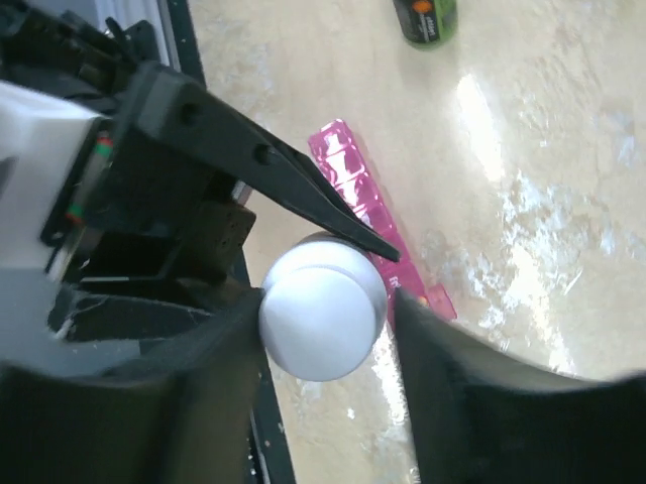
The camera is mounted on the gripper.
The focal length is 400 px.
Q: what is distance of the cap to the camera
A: Approximately 12.9 cm.
